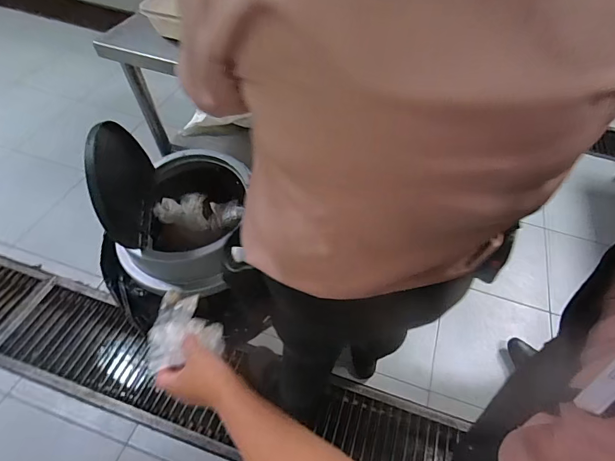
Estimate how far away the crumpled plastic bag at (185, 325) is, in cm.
52.3
